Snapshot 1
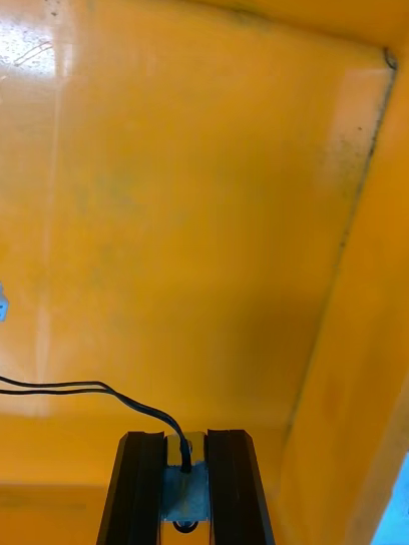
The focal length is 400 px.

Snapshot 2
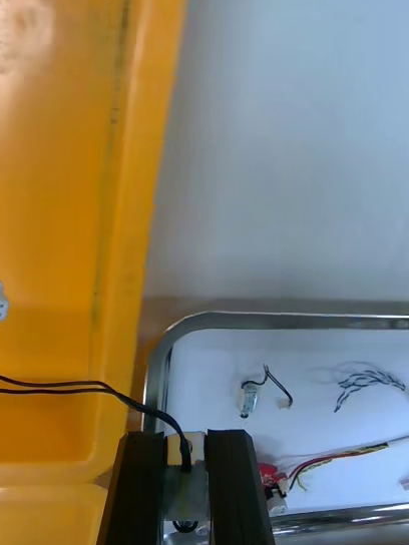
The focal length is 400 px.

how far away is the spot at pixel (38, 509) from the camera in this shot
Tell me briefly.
Roughly 30.8 centimeters.
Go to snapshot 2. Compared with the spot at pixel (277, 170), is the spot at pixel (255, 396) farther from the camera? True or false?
True
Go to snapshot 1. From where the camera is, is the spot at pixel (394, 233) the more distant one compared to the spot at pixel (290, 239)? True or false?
False
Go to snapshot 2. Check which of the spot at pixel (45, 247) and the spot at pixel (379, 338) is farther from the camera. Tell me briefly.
The spot at pixel (379, 338), I'd say.
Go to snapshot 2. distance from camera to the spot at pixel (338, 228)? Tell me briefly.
27.2 centimeters from the camera.
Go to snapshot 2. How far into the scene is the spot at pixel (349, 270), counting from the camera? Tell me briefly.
Around 28.7 centimeters.
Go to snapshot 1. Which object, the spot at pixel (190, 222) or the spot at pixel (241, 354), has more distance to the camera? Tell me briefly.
The farther one is the spot at pixel (241, 354).
